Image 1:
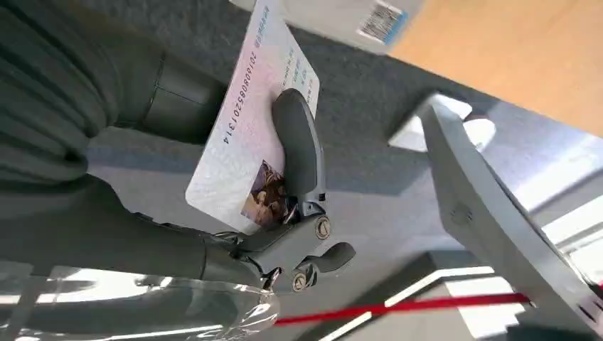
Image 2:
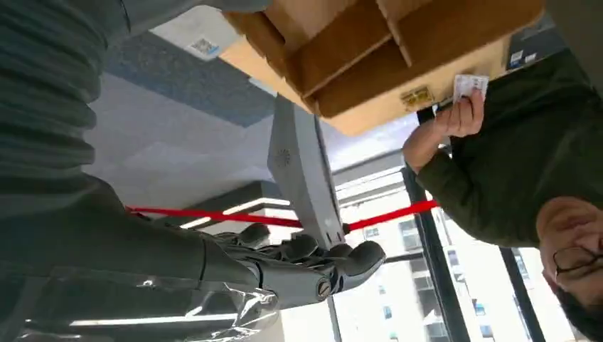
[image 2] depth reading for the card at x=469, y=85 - 589 millimeters
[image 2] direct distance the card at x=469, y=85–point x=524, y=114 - 287 millimeters
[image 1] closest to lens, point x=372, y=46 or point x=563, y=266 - Point x=372, y=46
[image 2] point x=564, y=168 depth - 693 millimeters
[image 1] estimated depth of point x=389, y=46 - 210 millimeters
